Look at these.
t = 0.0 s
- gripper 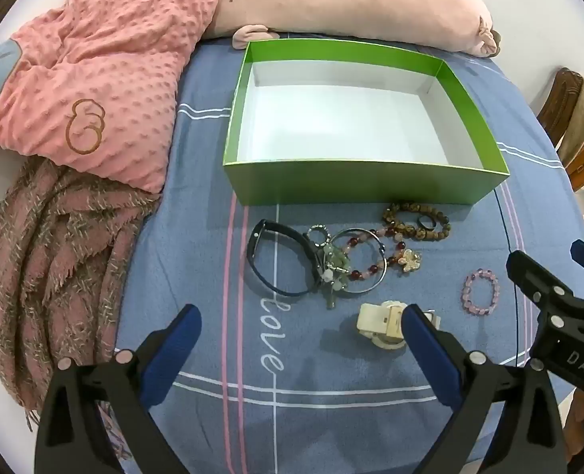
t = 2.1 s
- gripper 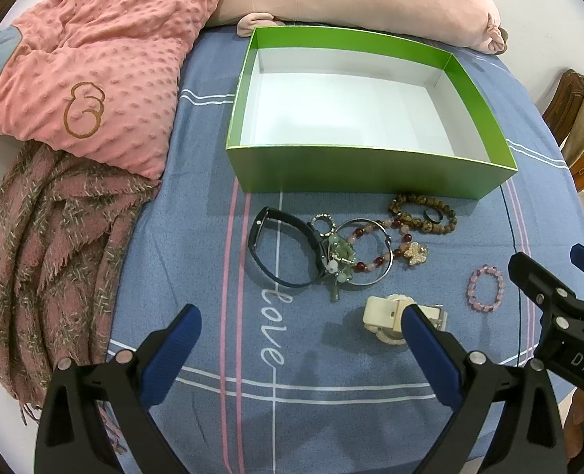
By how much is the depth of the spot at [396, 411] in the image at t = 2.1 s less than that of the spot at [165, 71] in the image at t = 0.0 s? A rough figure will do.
8 centimetres

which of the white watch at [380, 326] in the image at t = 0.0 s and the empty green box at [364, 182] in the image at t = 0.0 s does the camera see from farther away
The empty green box

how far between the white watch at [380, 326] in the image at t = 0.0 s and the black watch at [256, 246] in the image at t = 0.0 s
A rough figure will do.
13 centimetres

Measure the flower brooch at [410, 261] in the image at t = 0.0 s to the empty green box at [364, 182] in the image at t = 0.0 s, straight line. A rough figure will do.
8 centimetres

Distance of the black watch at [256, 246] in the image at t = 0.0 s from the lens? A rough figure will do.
22 centimetres

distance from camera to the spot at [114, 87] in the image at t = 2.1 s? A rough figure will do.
16 centimetres

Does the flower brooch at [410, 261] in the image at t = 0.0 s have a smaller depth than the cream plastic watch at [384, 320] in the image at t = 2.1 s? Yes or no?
No

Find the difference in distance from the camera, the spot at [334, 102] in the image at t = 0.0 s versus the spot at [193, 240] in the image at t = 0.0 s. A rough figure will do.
6 centimetres

